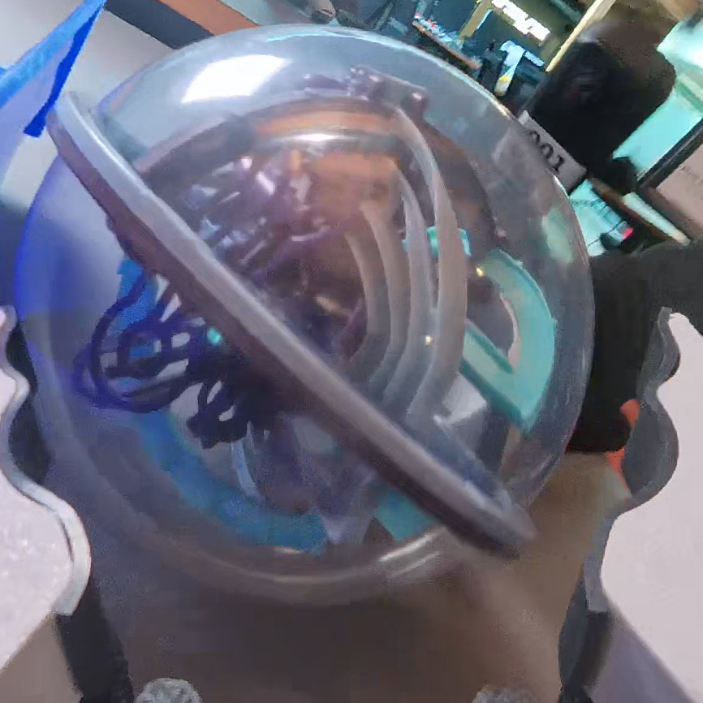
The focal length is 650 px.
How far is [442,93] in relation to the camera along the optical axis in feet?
0.438

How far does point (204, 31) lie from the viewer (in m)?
0.699

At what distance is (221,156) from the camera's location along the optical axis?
11.6cm

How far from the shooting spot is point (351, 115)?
0.407 feet

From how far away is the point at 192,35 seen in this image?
698 mm

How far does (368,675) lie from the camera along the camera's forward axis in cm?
20.7

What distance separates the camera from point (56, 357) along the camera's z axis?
119mm

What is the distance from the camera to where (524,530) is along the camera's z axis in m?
0.117

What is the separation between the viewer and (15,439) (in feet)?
0.303
